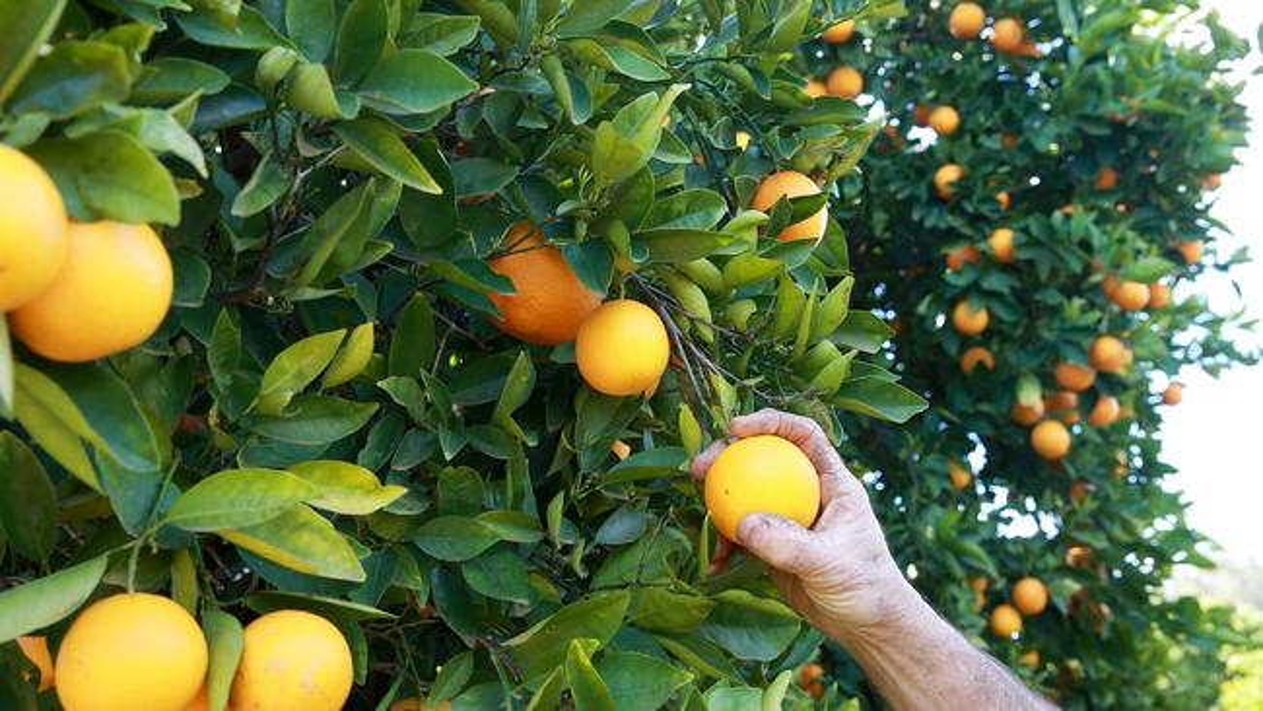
pixel (65, 496) distance from viewpoint: 123.2 cm.
nearest pick (the green leaf at pixel (238, 500), pixel (541, 109)): The green leaf at pixel (238, 500).
pixel (74, 88) depth value: 105.6 cm.
pixel (16, 473) observed depth: 118.6 cm.
line length the green leaf at pixel (238, 500) to pixel (74, 88): 25.2 cm.
dist pixel (541, 109) to pixel (65, 496): 45.2 cm.
